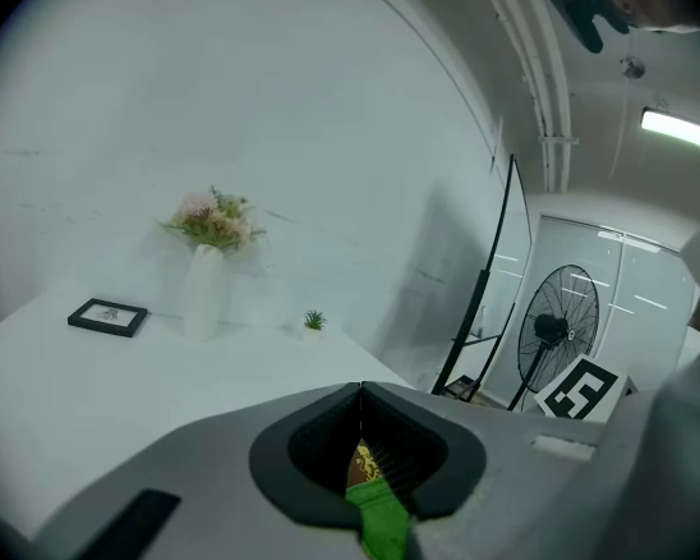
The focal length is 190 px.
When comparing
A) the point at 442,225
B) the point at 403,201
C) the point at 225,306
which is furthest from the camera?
the point at 442,225

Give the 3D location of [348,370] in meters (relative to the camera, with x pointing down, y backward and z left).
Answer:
(0.228, -0.459, 0.007)

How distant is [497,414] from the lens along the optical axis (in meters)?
0.05

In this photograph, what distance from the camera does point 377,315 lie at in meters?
0.81

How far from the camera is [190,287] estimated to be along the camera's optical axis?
1.053 ft

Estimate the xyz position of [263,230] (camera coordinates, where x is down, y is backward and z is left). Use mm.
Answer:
(-118, -439, 208)

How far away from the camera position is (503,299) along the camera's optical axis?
1.06 metres

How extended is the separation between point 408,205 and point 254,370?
0.76m

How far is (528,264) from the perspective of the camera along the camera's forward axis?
191.9cm

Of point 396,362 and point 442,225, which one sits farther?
point 396,362

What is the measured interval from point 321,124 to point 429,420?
0.65 meters

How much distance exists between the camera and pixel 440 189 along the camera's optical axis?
848mm

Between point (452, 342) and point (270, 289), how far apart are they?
159.6 centimetres

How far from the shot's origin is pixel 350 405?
0.09 m

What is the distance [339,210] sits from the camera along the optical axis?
0.58 metres

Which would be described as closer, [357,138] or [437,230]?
[357,138]

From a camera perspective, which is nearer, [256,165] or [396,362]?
[256,165]

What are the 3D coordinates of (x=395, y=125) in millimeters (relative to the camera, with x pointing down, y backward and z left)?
(-582, -600, -161)

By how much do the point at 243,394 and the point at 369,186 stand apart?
2.171ft

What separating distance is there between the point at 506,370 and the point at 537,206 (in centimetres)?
227.1

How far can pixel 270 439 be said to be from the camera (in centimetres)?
5.1

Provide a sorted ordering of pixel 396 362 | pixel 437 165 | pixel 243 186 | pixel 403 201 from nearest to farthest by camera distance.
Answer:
pixel 243 186
pixel 403 201
pixel 437 165
pixel 396 362
